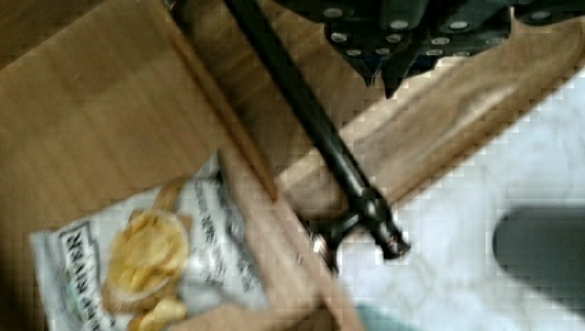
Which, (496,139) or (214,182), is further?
(496,139)

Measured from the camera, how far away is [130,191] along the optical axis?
14.94 inches

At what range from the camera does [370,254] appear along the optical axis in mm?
404

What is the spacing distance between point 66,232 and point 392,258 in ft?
0.882

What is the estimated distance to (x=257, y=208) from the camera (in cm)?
39.2

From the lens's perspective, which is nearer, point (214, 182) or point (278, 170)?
point (214, 182)

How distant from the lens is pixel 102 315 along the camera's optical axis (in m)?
0.337

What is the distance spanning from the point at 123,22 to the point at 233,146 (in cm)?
18.2

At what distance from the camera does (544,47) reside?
0.396 m

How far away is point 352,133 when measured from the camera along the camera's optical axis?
397mm

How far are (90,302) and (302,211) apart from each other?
0.620 feet

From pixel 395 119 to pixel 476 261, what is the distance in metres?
0.154

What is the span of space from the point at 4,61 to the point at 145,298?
0.251m

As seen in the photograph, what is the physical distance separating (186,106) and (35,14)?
5.69 inches

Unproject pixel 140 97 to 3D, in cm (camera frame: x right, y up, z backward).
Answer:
(-14.3, 5.8, -38.5)

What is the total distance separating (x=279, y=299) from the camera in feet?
1.230

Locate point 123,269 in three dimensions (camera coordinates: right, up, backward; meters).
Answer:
(-0.136, -0.084, -0.330)

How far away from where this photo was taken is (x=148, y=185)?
38.0cm

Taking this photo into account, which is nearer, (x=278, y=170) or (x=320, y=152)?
(x=320, y=152)

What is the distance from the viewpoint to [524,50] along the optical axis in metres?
0.397

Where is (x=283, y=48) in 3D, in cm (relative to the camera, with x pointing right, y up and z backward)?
(-1.2, 8.8, -33.5)
